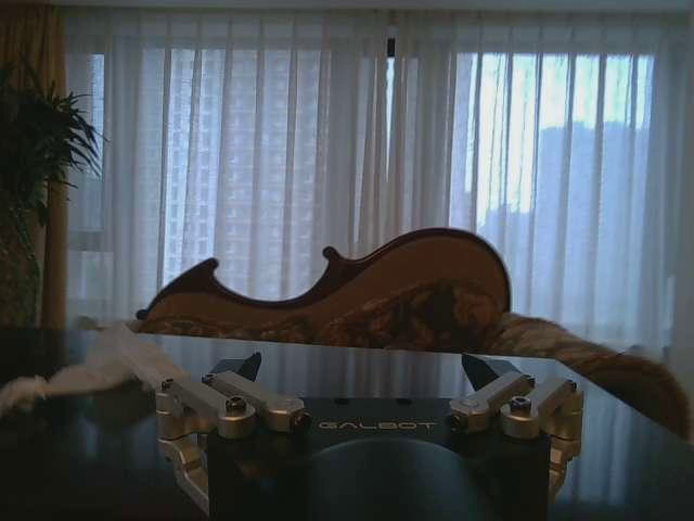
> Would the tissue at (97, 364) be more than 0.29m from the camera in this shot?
yes
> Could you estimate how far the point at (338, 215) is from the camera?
roughly 2.50m
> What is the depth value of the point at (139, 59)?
roughly 2.56m
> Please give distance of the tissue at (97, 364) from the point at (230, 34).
roughly 2.57m
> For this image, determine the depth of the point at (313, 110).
roughly 2.50m
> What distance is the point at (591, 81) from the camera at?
roughly 2.41m
